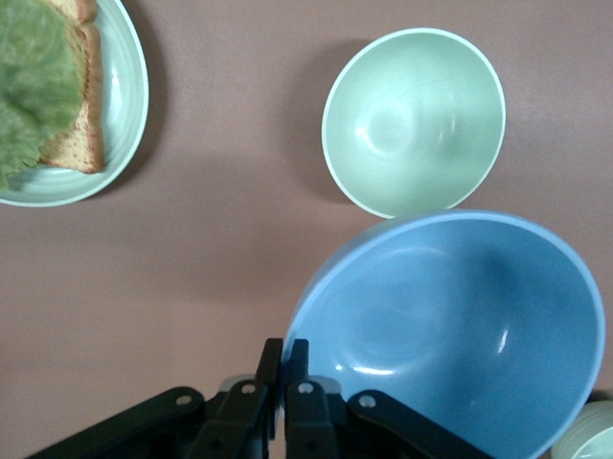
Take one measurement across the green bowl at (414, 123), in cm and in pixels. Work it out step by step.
True size ≈ 13.3 cm
Edge pixels: (322, 135), (503, 107)
Size in the image = √((503 − 322)² + (135 − 107)²) = 183 px
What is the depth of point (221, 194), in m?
0.331
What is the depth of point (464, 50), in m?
0.256
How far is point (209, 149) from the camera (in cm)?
31.8
